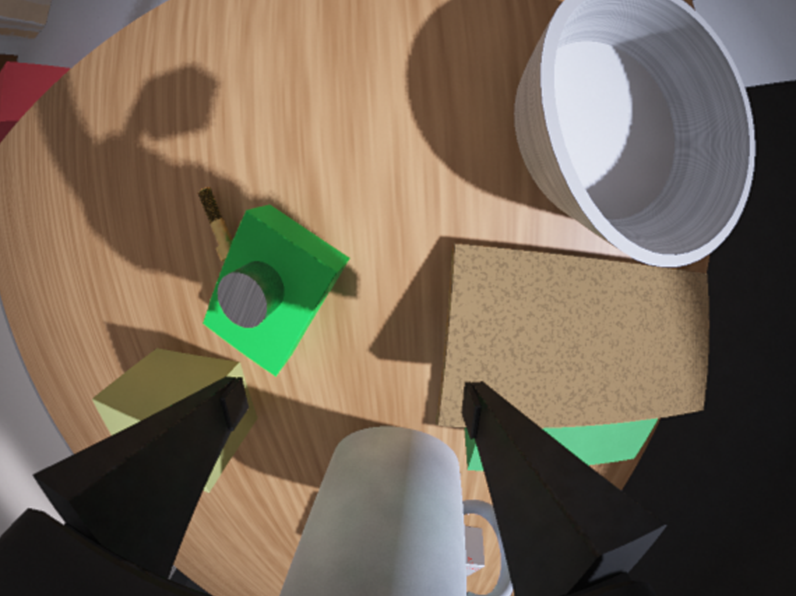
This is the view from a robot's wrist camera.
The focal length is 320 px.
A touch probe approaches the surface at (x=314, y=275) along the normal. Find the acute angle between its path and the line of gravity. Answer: 0 deg
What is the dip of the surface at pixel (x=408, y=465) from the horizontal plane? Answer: 88 deg
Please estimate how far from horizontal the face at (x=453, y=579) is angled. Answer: 90 deg
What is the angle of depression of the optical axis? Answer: 67 deg
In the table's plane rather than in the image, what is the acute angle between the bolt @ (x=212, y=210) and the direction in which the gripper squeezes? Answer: 67 deg
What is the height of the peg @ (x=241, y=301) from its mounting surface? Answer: 1.7 cm
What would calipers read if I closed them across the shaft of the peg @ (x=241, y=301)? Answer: 2.4 cm
